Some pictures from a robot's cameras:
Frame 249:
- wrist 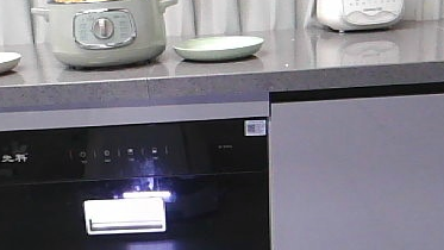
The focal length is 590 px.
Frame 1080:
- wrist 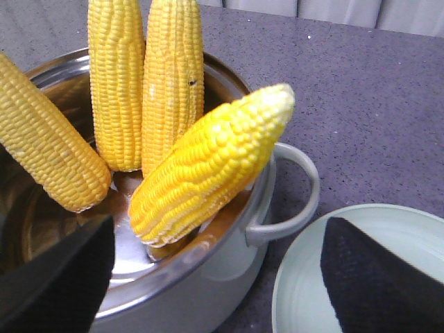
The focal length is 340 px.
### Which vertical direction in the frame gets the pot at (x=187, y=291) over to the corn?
Up.

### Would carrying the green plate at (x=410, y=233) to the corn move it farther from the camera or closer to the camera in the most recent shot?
Closer.

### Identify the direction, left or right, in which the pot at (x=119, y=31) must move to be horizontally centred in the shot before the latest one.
Right.

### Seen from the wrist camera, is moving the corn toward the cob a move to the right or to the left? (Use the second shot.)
Left.

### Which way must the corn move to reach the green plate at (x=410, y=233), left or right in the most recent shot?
Right.

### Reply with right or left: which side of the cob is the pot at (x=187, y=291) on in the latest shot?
Right.

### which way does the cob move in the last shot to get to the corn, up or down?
Down.

